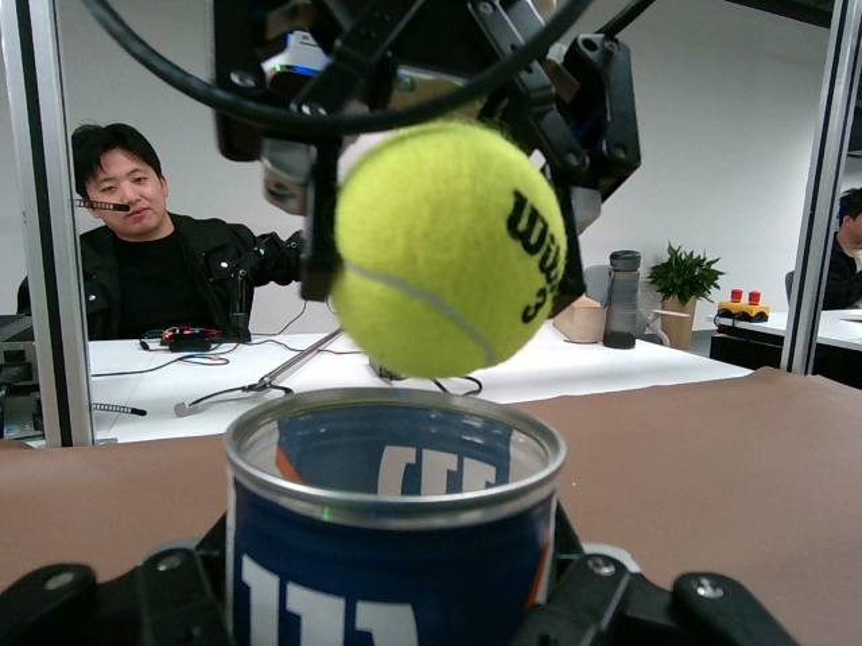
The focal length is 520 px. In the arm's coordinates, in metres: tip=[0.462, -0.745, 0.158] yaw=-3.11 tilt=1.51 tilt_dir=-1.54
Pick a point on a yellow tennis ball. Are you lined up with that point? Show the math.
Yellow tennis ball: pixel (445, 248)
Where the gripper would land if it went straight down: (402, 525)
Error right in the image ≈ 0.010 m
Error up in the image ≈ -0.020 m, ignoring height (the point only appears above the landing spot because of the viewpoint)
Image right, in the arm's axes = (cos(yaw), sin(yaw)) = (cos(-3.11), sin(-3.11)) = (-1.000, -0.032)
Image up, in the arm's axes = (-sin(yaw), cos(yaw)) = (0.032, -1.000)
Move = error right × image right + error up × image up = 0.010 × (-1.000, -0.032) + (-0.020) × (0.032, -1.000) = (-0.011, 0.020) m
Target = tip + move = (0.462, -0.745) + (-0.011, 0.020) = (0.451, -0.725) m
Distance to move = √((-0.011)² + 0.020²) = 0.023 m
Lined up (within 0.02 m)? 0.023 ≥ 0.02, so no
